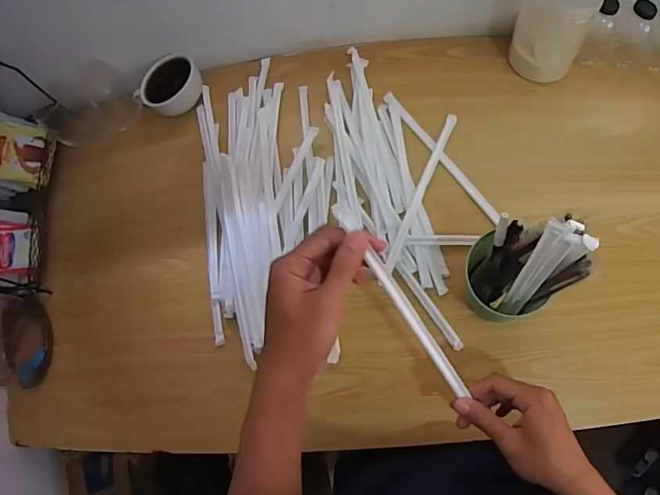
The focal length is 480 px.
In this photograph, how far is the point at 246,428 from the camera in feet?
1.23

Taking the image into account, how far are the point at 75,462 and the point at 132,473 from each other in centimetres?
17.9

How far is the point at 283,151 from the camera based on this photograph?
2.088 ft

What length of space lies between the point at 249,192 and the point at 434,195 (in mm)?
232

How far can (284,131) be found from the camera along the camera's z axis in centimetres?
64.6

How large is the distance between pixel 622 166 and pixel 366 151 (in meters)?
0.33

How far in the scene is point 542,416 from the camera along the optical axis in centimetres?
35.9

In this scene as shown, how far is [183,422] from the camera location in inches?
23.28

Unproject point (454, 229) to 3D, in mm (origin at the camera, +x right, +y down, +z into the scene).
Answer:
(147, -22, 561)

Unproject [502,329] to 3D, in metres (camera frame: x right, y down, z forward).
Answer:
(0.200, 0.095, 0.531)

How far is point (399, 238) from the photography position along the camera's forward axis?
562mm

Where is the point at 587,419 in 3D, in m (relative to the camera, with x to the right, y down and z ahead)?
(0.301, 0.201, 0.486)

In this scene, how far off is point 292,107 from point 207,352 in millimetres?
341

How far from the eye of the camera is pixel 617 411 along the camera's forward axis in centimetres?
47.9

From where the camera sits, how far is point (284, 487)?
1.200 ft

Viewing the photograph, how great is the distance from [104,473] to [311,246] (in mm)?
722

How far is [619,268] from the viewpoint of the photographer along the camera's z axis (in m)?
0.52
